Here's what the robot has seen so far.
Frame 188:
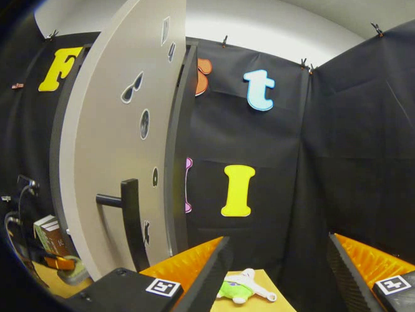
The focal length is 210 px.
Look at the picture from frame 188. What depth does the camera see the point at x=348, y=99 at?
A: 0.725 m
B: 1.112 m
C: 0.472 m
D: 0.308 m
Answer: A: 0.725 m
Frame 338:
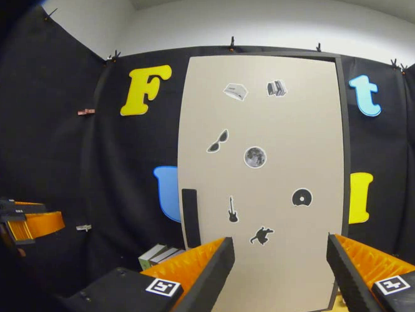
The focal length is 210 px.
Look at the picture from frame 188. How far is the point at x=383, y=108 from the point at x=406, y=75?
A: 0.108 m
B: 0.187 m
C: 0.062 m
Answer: B: 0.187 m
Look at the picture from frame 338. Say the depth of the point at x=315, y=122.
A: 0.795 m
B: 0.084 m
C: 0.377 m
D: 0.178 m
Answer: C: 0.377 m
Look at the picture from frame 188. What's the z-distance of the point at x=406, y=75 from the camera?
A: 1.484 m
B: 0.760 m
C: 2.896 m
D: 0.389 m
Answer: D: 0.389 m
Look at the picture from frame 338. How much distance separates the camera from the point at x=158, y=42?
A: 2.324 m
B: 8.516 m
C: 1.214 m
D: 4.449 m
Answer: C: 1.214 m
